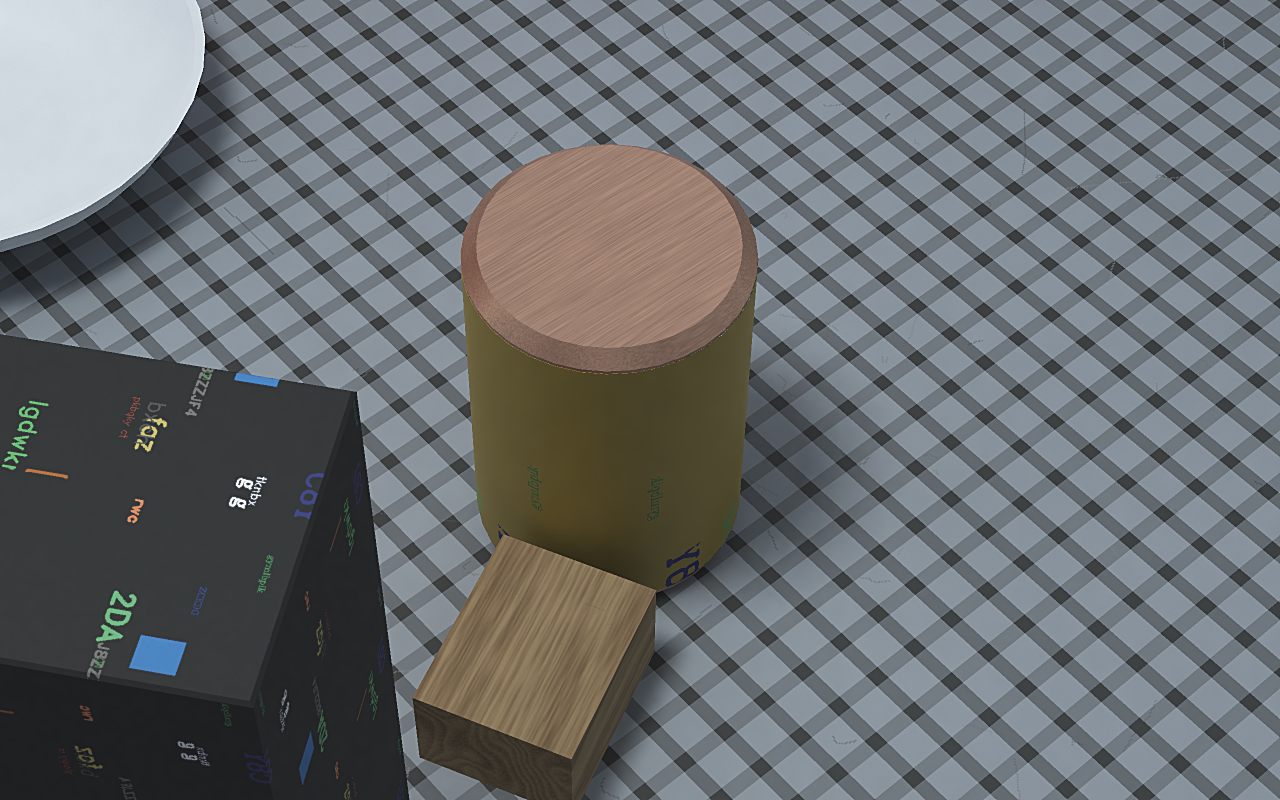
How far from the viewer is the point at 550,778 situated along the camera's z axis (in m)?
0.632

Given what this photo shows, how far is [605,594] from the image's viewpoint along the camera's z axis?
2.126 ft

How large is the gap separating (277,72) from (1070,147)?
255 millimetres

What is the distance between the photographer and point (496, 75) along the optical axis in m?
0.803

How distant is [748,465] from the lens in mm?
712

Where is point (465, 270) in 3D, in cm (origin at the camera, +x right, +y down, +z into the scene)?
(-4.3, -3.2, 61.5)

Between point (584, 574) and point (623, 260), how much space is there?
0.293 feet

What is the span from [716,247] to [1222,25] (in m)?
0.282

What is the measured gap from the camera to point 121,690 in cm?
43.2

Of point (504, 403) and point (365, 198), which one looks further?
point (365, 198)

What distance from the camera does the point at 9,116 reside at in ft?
2.573

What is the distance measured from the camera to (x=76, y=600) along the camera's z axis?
439 mm

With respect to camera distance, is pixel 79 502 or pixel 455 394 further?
pixel 455 394

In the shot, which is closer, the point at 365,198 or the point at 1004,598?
the point at 1004,598

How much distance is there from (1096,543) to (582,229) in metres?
0.182

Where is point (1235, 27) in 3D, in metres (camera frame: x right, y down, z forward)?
(0.196, -0.123, 0.821)

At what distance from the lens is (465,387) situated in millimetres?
727
